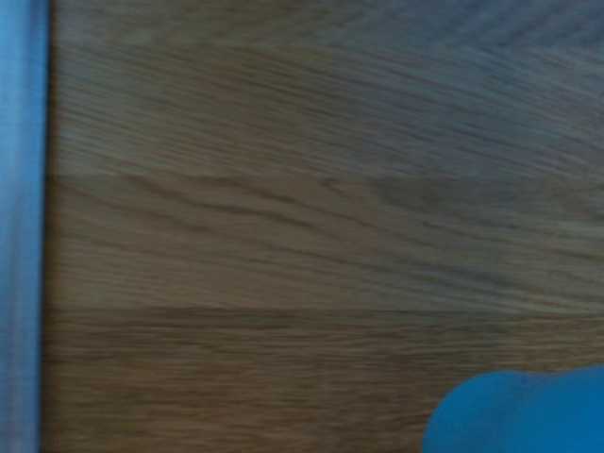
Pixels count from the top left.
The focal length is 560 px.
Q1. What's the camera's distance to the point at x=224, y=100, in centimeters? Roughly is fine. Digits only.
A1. 21

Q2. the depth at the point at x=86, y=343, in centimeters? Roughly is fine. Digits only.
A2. 20

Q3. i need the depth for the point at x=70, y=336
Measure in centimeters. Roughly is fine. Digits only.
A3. 20

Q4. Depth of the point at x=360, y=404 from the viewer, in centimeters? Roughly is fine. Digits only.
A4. 20

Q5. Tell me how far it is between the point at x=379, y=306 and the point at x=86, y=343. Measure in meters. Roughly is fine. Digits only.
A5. 0.10

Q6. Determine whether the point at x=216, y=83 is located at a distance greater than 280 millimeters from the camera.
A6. no

